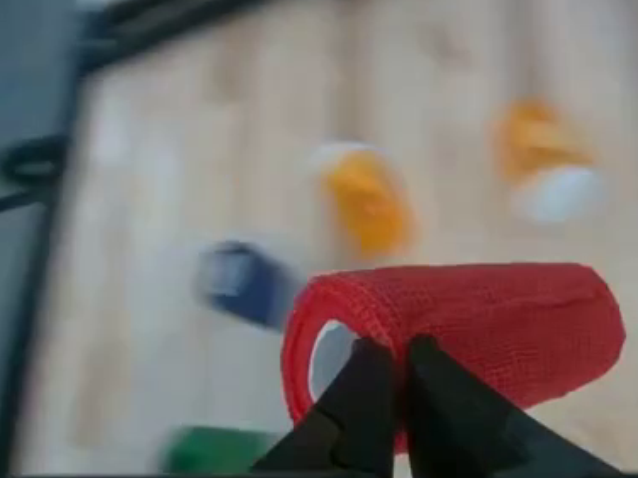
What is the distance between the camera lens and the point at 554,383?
133 millimetres

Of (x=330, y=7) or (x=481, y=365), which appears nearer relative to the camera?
(x=481, y=365)

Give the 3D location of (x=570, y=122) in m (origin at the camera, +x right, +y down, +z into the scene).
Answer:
(0.171, -0.079, 0.365)

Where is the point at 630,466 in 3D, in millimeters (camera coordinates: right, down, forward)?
(165, 121, 274)

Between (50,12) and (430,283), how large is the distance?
317.4 cm

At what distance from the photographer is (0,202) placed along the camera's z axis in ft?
7.69

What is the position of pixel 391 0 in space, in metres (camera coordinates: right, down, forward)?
(0.065, -0.211, 0.493)

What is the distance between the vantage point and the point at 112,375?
0.49 meters

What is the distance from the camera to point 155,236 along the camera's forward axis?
52.9 centimetres

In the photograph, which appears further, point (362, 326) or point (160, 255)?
point (160, 255)

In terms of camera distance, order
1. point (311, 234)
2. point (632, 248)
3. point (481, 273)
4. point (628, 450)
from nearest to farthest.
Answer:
1. point (481, 273)
2. point (628, 450)
3. point (632, 248)
4. point (311, 234)

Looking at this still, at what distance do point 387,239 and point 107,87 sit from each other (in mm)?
444

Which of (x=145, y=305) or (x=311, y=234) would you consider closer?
(x=311, y=234)

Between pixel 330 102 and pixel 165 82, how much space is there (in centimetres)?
22.6

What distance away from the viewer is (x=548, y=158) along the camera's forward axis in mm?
319

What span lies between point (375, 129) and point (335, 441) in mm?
401

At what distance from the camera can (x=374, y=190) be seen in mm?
381

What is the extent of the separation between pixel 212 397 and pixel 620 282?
301 mm

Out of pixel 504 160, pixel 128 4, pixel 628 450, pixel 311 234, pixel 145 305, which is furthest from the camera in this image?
pixel 128 4

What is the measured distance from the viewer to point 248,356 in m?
0.42

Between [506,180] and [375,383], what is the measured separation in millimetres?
321

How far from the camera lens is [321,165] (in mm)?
461

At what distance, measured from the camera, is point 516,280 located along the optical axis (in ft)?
0.45
